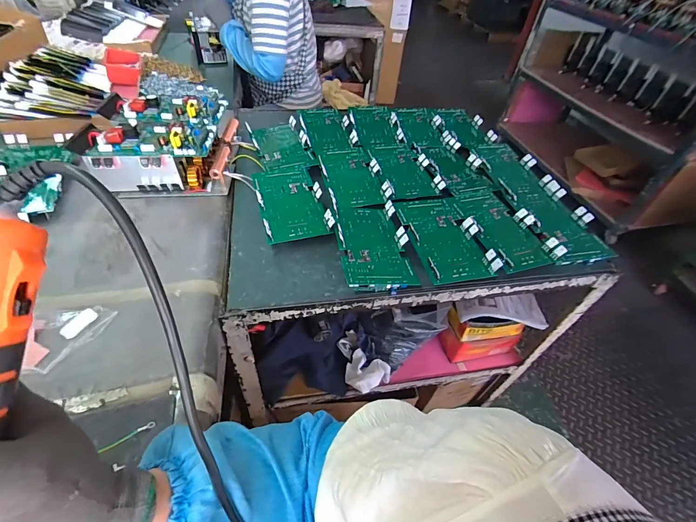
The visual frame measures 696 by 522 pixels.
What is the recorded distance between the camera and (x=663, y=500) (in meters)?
0.706

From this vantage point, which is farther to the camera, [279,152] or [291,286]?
[279,152]

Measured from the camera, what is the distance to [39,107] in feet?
2.725

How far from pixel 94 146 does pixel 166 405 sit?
0.567 m

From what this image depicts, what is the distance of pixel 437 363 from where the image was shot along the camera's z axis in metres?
0.997

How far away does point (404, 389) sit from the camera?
956 millimetres

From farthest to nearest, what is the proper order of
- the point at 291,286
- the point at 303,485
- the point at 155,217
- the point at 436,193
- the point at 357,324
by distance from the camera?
the point at 357,324
the point at 436,193
the point at 155,217
the point at 291,286
the point at 303,485

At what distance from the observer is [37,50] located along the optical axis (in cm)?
103.7

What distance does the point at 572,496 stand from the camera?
0.565 feet

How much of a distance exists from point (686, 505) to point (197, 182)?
124.6 centimetres

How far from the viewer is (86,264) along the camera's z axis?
0.591 metres

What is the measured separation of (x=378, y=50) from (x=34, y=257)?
265.0cm

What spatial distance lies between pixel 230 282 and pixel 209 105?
50.1 centimetres

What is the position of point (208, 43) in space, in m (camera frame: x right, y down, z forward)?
(-0.555, -0.867, 1.347)

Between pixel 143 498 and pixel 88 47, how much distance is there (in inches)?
63.79

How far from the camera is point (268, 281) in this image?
0.602 meters

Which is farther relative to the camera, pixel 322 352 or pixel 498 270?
pixel 322 352

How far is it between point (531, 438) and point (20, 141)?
111.0 cm

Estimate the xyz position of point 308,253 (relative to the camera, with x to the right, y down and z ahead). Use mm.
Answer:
(-77, -14, 664)

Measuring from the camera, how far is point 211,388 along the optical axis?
477mm

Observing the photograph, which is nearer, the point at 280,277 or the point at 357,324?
the point at 280,277

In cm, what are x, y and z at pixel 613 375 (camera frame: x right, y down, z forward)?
(66.1, 28.5, 84.1)

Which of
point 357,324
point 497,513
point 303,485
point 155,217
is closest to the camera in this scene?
point 497,513
